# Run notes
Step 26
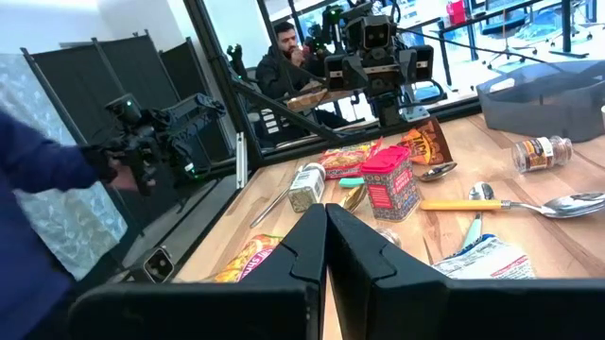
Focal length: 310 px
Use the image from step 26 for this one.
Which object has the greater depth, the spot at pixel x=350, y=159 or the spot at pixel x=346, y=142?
spot at pixel x=346, y=142
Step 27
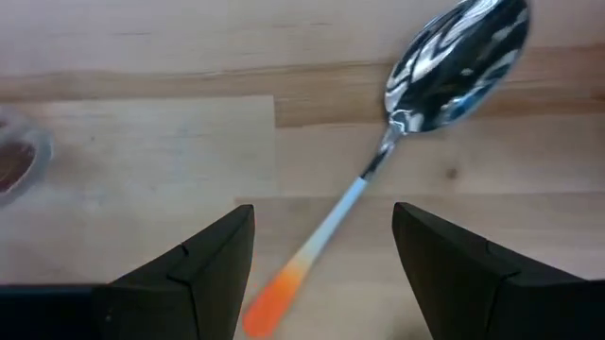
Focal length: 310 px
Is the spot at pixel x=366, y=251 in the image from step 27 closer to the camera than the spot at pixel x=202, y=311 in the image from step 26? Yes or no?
No.
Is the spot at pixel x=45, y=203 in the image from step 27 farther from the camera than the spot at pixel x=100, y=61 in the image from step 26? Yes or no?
No.
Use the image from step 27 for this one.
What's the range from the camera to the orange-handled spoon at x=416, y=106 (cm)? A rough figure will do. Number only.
11
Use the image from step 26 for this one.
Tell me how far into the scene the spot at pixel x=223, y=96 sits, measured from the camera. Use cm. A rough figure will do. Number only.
77
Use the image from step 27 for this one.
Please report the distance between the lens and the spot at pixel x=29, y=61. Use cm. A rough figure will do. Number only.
13
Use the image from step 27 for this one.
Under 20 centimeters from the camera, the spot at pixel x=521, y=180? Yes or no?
Yes.
